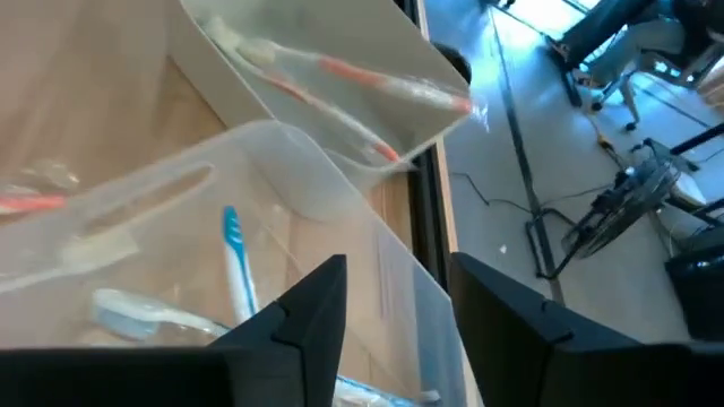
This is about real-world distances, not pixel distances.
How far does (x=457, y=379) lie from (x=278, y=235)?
13.4cm

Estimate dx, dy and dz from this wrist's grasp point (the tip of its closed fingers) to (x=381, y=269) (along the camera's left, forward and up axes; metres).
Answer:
(0.002, 0.149, -0.029)

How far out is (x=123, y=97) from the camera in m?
0.230

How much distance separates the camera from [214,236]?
216 millimetres

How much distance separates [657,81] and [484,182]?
2850 millimetres

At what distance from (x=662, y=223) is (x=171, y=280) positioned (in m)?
3.060

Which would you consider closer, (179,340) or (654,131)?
(179,340)

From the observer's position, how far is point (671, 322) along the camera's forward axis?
6.368ft

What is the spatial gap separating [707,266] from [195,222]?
2768 millimetres

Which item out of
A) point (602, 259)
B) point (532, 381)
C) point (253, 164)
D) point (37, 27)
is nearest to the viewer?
point (532, 381)

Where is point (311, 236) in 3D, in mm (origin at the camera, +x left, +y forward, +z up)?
(38, 245, -23)

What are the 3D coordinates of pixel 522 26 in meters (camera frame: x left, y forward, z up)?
(-1.240, 2.951, 1.427)

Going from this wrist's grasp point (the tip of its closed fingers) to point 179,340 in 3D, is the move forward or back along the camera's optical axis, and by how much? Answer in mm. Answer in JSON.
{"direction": "forward", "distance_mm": 64}

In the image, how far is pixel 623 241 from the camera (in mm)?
2105

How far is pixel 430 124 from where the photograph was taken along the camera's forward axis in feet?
0.831

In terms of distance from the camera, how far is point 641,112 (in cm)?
315.6

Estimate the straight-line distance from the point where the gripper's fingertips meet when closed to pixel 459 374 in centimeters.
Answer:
11.5

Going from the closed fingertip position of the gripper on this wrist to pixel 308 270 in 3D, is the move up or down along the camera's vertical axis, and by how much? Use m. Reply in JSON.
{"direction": "down", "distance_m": 0.025}

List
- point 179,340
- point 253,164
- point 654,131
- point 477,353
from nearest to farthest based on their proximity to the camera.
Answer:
point 477,353 < point 179,340 < point 253,164 < point 654,131

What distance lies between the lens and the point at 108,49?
240 mm

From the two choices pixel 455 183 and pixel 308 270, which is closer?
pixel 308 270

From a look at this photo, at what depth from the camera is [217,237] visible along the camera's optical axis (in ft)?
0.710

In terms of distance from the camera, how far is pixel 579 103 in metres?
2.690

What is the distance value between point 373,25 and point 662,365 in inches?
11.70

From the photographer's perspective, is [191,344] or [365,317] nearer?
[191,344]

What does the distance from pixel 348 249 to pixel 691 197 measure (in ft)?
10.081

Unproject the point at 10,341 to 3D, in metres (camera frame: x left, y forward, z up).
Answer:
(0.154, 0.156, -0.060)
